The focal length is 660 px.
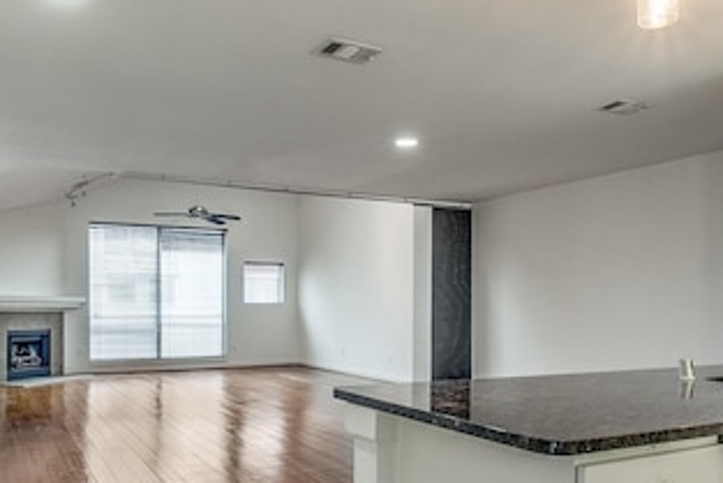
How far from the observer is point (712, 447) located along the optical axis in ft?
4.64

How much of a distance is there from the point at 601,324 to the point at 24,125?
5.30m

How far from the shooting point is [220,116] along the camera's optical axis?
177 inches

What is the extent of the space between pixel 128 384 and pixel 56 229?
9.44 ft

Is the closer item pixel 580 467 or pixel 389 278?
pixel 580 467

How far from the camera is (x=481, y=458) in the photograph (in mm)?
1433

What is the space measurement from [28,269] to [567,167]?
313 inches

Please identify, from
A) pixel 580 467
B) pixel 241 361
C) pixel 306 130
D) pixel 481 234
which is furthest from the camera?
pixel 241 361

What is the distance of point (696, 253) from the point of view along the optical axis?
18.7 feet

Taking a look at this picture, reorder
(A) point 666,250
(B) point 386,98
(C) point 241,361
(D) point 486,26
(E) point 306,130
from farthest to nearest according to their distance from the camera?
(C) point 241,361 > (A) point 666,250 > (E) point 306,130 > (B) point 386,98 > (D) point 486,26

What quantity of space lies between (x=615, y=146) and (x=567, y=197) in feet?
5.31

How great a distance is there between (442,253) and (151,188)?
17.5 ft

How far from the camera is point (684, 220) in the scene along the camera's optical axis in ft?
19.1

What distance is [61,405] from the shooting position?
280 inches

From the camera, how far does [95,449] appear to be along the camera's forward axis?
4965mm

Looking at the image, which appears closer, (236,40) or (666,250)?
(236,40)

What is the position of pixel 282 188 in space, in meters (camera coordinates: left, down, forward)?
(0.84, -0.53, 7.18)

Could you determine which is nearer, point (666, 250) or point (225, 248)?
point (666, 250)

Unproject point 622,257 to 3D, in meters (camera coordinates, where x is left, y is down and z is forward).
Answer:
(-2.46, 0.19, 6.37)

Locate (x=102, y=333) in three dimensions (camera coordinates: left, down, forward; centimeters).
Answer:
(419, 152, 1048)

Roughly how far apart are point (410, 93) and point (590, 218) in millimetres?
3389

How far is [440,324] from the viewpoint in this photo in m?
8.23

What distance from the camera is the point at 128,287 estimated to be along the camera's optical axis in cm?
1074
